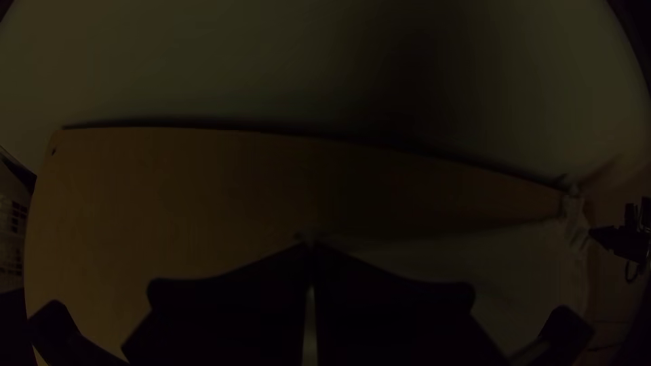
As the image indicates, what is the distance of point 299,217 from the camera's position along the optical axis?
0.489 ft

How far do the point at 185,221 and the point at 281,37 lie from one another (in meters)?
0.129

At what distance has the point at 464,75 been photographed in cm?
13.3

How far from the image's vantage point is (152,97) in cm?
14.9

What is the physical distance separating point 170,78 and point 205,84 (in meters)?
0.029

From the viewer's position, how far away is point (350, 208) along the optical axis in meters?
0.153

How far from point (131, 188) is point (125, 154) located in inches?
1.26

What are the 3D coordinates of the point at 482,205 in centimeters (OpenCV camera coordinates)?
(16.4, 1.9, 17.9)

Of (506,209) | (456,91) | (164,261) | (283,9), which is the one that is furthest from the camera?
(506,209)

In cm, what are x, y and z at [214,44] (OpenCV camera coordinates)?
(-5.9, -8.7, 11.6)

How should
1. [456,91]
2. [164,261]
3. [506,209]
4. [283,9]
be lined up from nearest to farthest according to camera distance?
1. [283,9]
2. [164,261]
3. [456,91]
4. [506,209]

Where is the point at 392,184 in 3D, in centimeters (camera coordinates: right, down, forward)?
(6.1, -0.1, 16.9)

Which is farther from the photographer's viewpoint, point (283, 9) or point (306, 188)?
point (306, 188)

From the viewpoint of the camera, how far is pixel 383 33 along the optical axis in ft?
0.368

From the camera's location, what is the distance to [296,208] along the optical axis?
151 mm

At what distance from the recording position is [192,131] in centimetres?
15.8

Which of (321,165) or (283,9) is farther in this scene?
(321,165)

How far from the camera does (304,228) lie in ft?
0.483

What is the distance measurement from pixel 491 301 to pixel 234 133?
0.249 metres

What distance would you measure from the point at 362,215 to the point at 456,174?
0.365 feet

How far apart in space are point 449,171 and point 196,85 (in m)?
0.221

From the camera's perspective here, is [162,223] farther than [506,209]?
No

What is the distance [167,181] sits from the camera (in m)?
0.142
